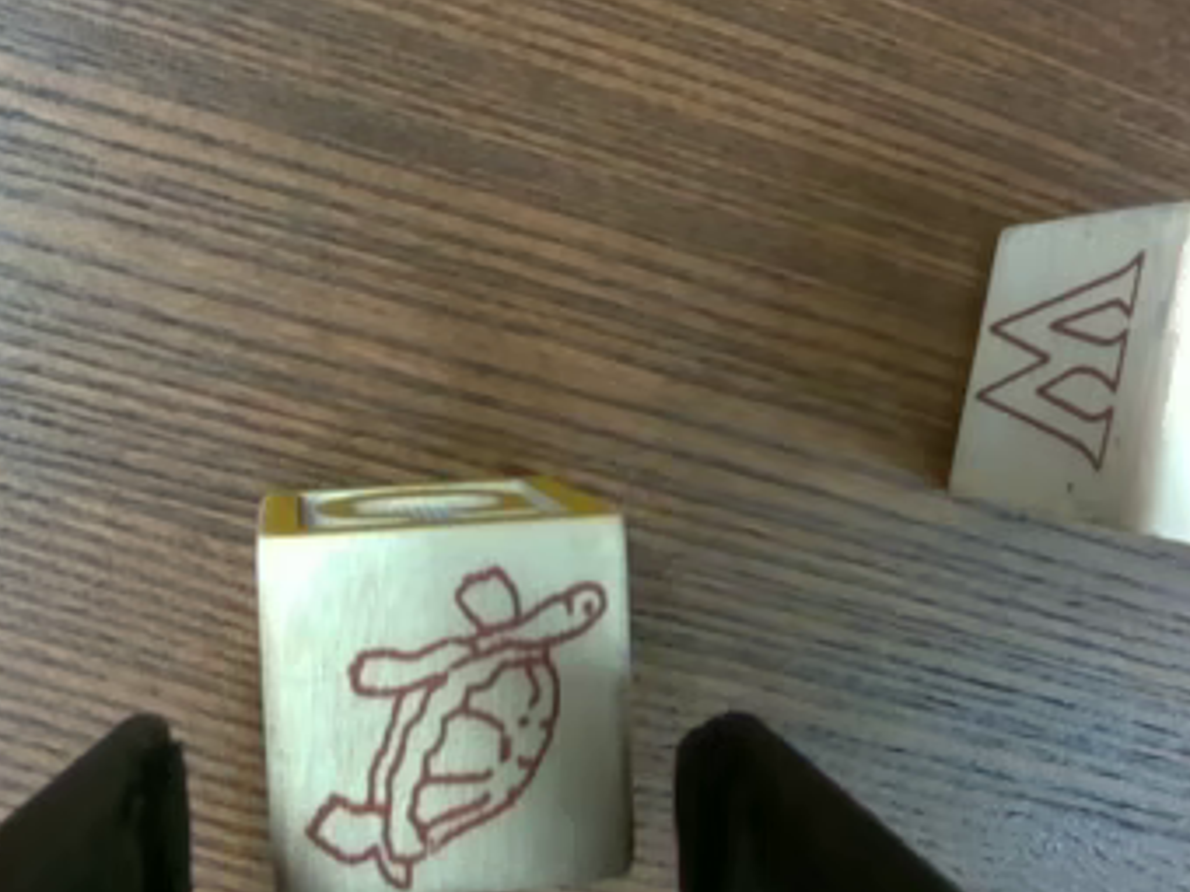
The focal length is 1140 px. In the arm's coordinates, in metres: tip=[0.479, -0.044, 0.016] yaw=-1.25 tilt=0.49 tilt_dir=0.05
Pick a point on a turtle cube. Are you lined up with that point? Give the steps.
Turtle cube: pixel (446, 690)
Spot straight below the gripper: (442, 775)
Error right in the image ≈ 0.000 m
Error up in the image ≈ 0.009 m
Image right, in the arm's axes = (cos(yaw), sin(yaw)) = (cos(-1.25), sin(-1.25)) = (0.315, -0.949)
Image up, in the arm's axes = (-sin(yaw), cos(yaw)) = (0.949, 0.315)
Move = error right × image right + error up × image up = 0.000 × (0.315, -0.949) + 0.009 × (0.949, 0.315) = (0.009, 0.003) m
Goal = tip + move = (0.479, -0.044) + (0.009, 0.003) = (0.488, -0.041) m
Length of the move = √(0.009² + 0.003²) = 0.009 m
Lined up (within 0.02 m)? 0.009 < 0.02, so yes
